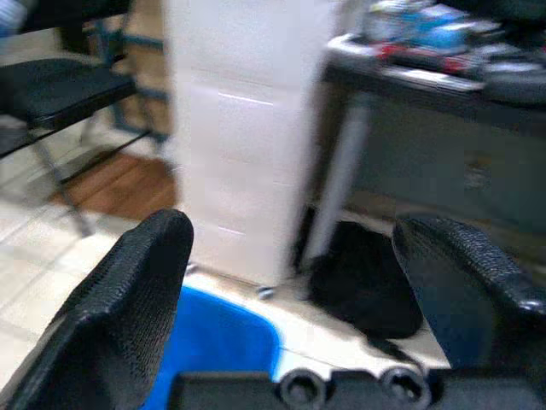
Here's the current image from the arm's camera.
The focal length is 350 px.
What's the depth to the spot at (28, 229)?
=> ~108.6 centimeters
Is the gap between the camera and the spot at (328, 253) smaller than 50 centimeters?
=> No
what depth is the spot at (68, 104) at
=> ~92.9 centimeters
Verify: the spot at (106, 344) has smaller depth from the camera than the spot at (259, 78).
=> Yes
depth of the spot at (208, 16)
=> ~58.0 centimeters
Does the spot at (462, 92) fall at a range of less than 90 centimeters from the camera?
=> Yes
